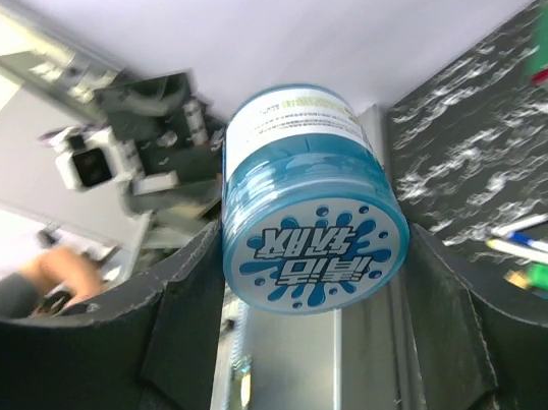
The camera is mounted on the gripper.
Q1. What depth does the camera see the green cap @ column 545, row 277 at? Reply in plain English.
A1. The z-distance from the camera to the green cap @ column 545, row 277 is 46.4 cm.

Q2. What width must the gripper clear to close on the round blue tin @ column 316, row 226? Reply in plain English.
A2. Edge to edge, the round blue tin @ column 316, row 226 spans 5.7 cm.

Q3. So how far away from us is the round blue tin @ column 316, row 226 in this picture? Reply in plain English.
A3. Relative to the camera, the round blue tin @ column 316, row 226 sits at a depth of 12.1 cm.

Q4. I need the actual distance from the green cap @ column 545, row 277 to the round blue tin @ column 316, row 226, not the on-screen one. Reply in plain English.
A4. Going straight from the green cap @ column 545, row 277 to the round blue tin @ column 316, row 226 covers 44.3 cm.

